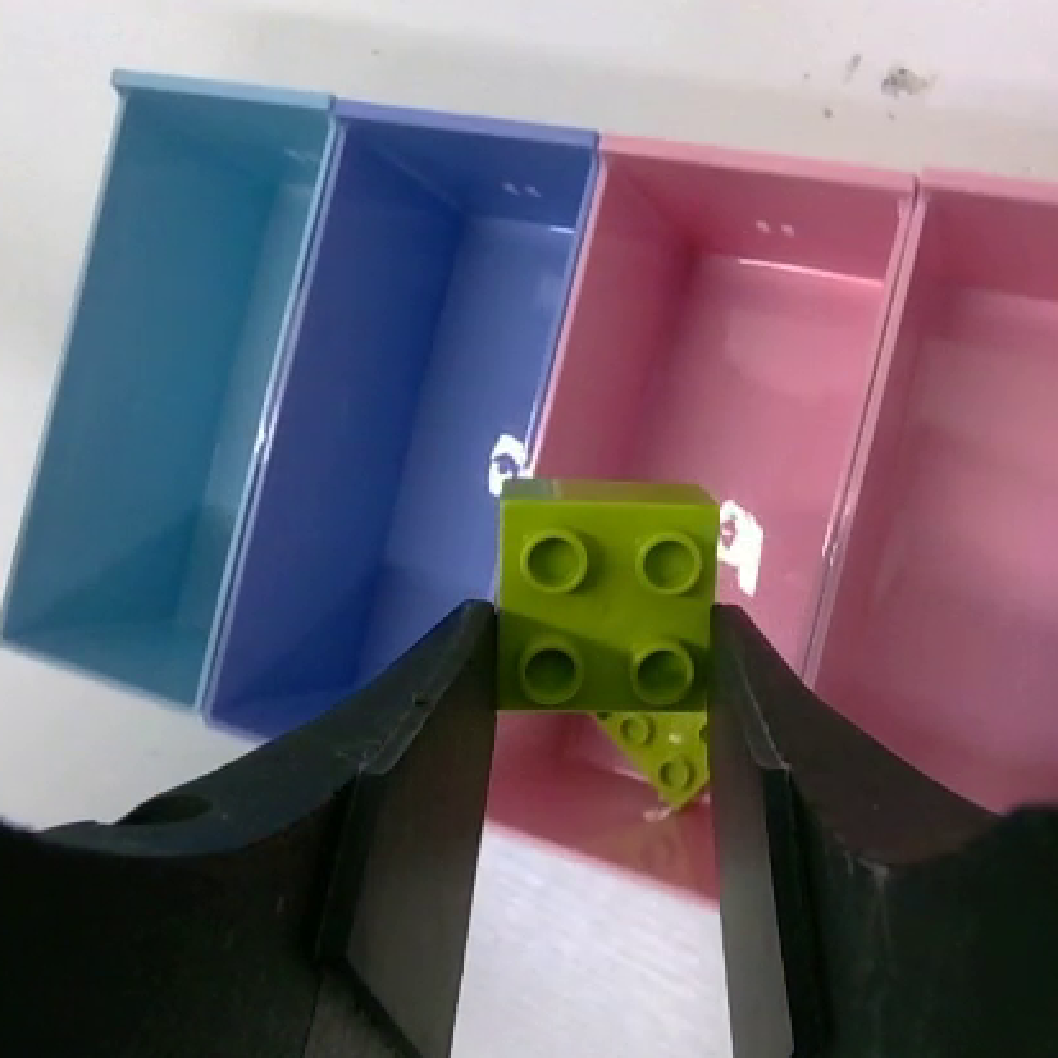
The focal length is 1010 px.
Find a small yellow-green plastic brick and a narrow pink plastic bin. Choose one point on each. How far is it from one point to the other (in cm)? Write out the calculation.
Small yellow-green plastic brick: at (603, 562), depth ≈ 14.3 cm
Narrow pink plastic bin: at (984, 631), depth ≈ 27.2 cm
Difference in the image plane ≈ 10.2 cm
Depth difference = 27.2 - 14.3 = 12.9 cm
Distance = √(difference in the image plane² + depth difference²) = √(10.2² + 12.9²) = 16.4 cm
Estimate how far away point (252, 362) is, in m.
0.34
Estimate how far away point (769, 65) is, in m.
0.30
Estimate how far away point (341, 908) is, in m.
0.07
